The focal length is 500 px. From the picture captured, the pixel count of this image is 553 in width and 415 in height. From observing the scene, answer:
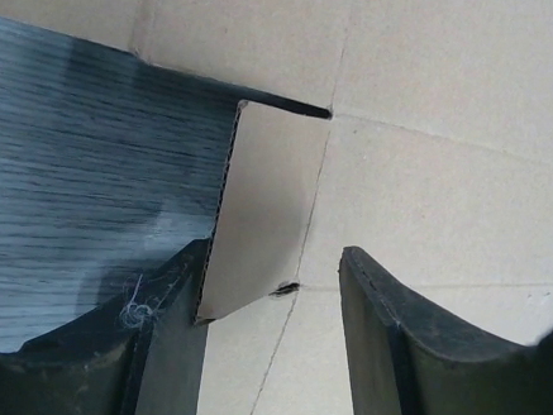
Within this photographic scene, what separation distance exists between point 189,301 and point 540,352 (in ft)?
0.281

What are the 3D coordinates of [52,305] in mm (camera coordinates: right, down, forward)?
(-68, 30, 150)

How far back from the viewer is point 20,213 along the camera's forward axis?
0.135 m

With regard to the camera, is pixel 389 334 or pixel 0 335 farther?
pixel 0 335

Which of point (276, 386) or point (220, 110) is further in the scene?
point (276, 386)

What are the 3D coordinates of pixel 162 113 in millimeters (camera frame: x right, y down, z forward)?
(-34, -28, 148)

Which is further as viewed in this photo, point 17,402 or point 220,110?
point 220,110

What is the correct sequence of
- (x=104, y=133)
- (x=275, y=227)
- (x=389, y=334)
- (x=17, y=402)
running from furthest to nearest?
(x=275, y=227), (x=104, y=133), (x=389, y=334), (x=17, y=402)

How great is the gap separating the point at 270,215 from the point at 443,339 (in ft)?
0.294

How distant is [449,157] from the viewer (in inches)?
7.88

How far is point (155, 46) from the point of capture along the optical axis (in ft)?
0.411

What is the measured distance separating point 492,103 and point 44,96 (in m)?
0.170

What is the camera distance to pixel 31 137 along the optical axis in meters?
0.130

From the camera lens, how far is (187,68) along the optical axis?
0.131 m

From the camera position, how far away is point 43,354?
2.59 inches

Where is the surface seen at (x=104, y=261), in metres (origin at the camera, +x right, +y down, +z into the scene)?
(-0.053, 0.017, 0.154)

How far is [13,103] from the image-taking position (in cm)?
12.5

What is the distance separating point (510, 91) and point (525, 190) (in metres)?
0.053

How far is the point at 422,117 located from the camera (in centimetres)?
18.5

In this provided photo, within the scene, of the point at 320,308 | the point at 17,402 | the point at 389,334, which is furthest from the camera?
the point at 320,308

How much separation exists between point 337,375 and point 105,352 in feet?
0.537

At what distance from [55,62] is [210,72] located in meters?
0.040

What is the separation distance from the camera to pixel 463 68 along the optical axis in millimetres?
190
